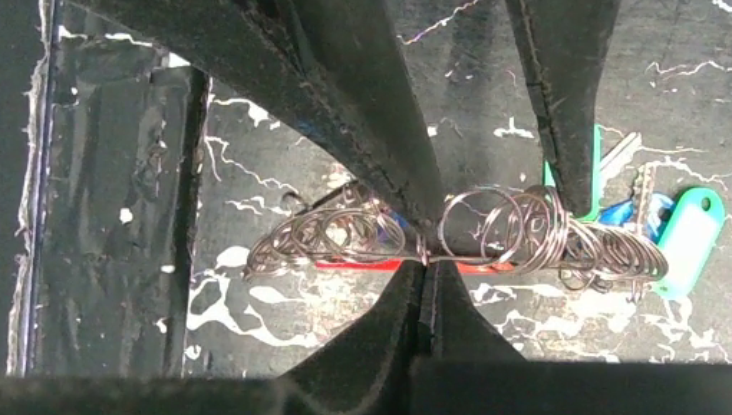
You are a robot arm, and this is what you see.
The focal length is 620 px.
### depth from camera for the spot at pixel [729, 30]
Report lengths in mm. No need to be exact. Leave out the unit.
234

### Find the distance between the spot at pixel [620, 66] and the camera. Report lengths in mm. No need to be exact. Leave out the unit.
244

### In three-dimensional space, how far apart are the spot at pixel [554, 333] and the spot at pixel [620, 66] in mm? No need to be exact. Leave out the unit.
115

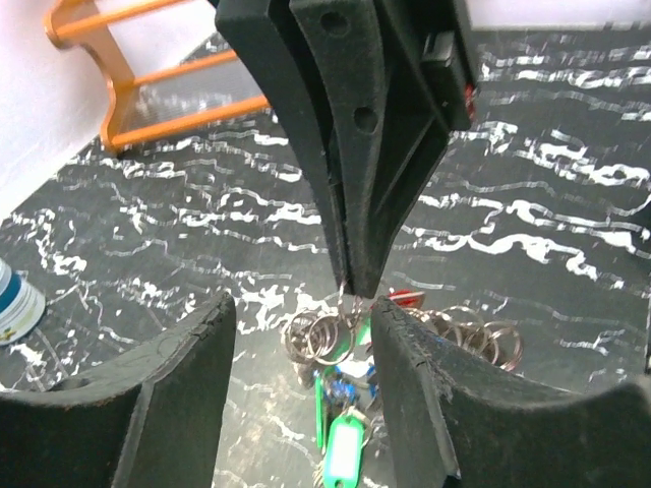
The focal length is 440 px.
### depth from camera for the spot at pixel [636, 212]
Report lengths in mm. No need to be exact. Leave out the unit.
369

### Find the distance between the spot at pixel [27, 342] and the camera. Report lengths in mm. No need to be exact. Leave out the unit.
412

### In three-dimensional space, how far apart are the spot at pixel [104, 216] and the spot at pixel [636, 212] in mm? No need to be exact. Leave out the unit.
544

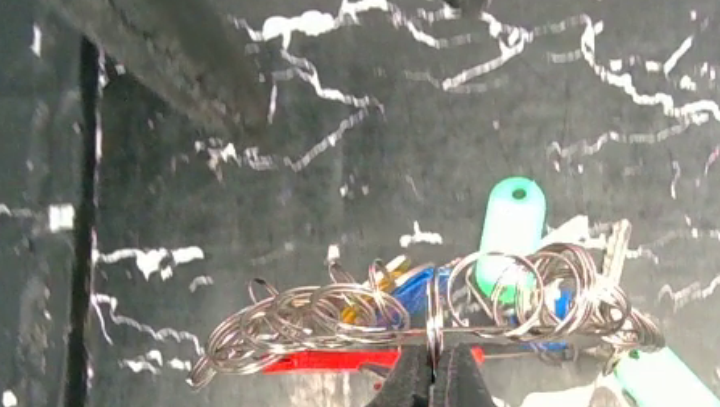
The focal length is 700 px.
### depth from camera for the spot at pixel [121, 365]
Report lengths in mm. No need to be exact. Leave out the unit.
284

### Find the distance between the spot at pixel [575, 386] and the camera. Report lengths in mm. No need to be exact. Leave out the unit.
248

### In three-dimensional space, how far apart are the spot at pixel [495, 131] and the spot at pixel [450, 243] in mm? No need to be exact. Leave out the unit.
49

